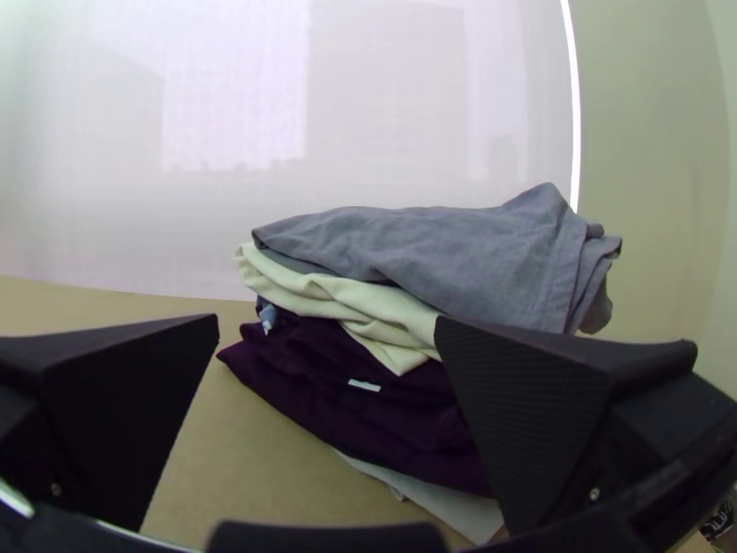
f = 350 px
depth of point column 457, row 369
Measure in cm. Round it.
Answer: 10 cm or so.
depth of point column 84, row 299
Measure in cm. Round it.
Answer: 45 cm or so.
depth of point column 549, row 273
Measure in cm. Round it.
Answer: 18 cm or so.
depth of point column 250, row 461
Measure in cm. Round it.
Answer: 23 cm or so.
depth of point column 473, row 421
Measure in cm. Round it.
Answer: 9 cm or so.
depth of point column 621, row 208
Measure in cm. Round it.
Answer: 67 cm or so.
